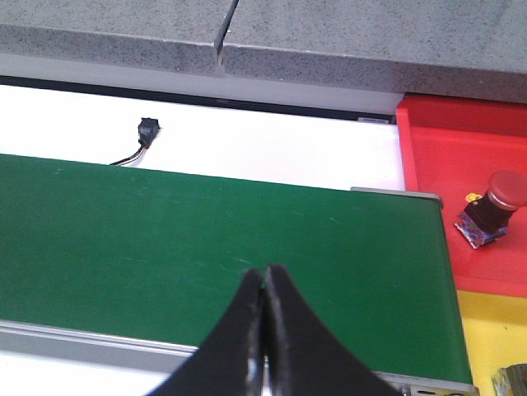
(1) What move in the gripper's own frame would carry the fingertips to the yellow tray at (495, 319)?
Solution: right by 7.7 inches, then down by 6.2 inches, then forward by 7.5 inches
(2) Give the distance from the end effector fingertips to the red button.
Solution: 12.4 inches
